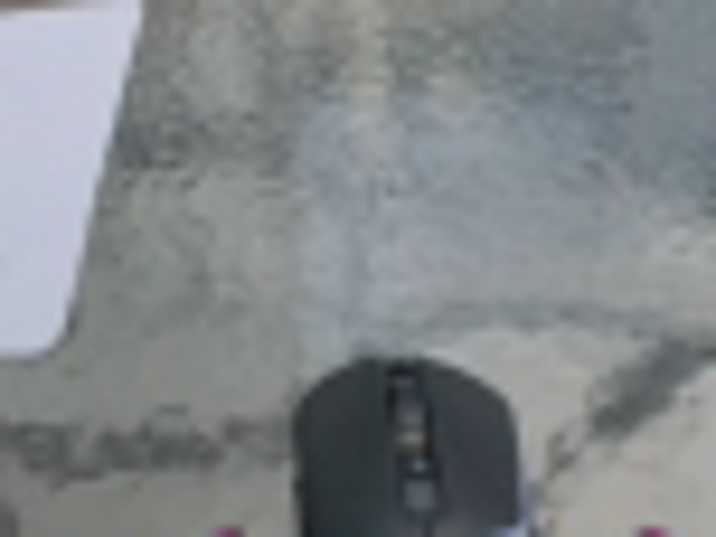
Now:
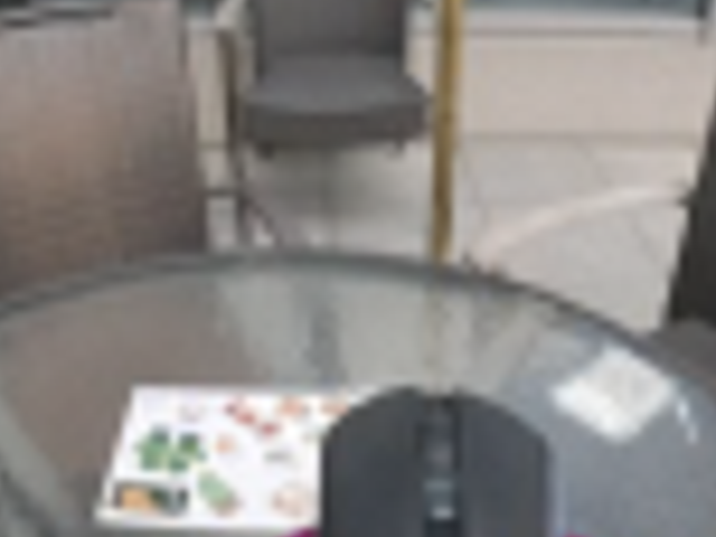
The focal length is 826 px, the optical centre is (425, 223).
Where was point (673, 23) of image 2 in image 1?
out of view
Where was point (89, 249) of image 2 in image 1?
out of view
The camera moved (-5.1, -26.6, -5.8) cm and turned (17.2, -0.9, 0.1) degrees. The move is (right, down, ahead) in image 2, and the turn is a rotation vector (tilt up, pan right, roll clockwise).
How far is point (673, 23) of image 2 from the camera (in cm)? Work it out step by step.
Match in image 1: out of view, so can't triangulate
Estimated depth: about 301.0 cm
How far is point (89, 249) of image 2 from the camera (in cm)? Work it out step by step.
Match in image 1: out of view, so can't triangulate
Estimated depth: about 141.0 cm
